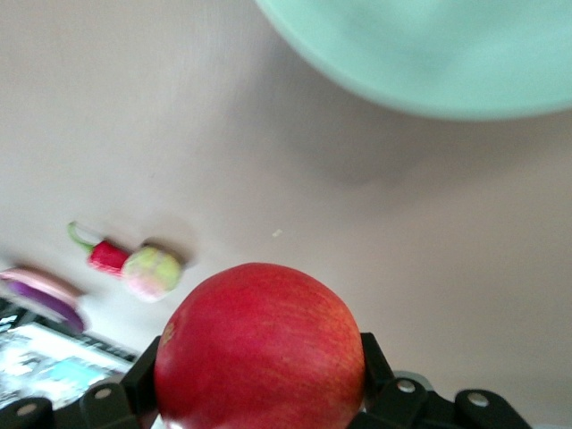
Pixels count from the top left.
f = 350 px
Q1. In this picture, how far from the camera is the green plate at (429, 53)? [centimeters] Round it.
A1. 17

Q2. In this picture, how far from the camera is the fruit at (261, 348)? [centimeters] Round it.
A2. 11

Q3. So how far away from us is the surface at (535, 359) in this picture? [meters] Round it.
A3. 0.43

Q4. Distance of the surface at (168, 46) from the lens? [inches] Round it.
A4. 9

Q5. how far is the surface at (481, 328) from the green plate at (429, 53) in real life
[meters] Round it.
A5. 0.35

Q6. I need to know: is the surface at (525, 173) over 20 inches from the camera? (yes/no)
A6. No

